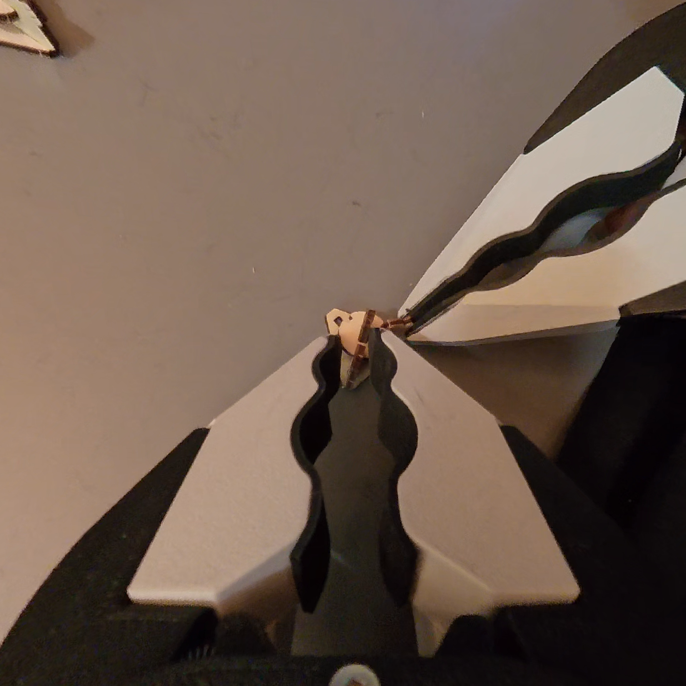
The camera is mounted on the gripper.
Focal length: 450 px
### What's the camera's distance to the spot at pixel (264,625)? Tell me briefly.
Looking through the camera, the spot at pixel (264,625) is about 6.6 centimeters away.

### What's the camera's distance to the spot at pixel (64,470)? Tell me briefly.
Looking through the camera, the spot at pixel (64,470) is about 12.9 centimeters away.

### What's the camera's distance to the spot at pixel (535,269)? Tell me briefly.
Looking through the camera, the spot at pixel (535,269) is about 13.4 centimeters away.

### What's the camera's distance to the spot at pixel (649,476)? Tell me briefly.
Looking through the camera, the spot at pixel (649,476) is about 16.2 centimeters away.

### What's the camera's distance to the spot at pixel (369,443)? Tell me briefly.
Looking through the camera, the spot at pixel (369,443) is about 15.6 centimeters away.

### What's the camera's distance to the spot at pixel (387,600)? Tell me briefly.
Looking through the camera, the spot at pixel (387,600) is about 14.1 centimeters away.

